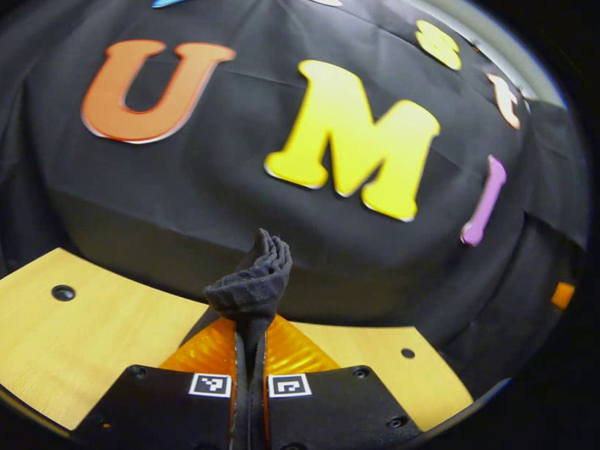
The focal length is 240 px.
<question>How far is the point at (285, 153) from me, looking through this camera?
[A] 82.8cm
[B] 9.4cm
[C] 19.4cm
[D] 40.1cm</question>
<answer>[D] 40.1cm</answer>
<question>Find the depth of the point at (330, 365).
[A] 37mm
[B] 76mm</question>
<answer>[B] 76mm</answer>
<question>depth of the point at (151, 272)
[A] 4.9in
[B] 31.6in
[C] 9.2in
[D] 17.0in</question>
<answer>[D] 17.0in</answer>
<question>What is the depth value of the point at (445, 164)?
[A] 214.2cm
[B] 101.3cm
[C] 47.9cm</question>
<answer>[C] 47.9cm</answer>
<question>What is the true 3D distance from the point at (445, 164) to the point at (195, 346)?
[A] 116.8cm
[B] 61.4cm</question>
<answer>[B] 61.4cm</answer>
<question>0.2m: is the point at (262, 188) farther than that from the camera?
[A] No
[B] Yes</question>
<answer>[B] Yes</answer>
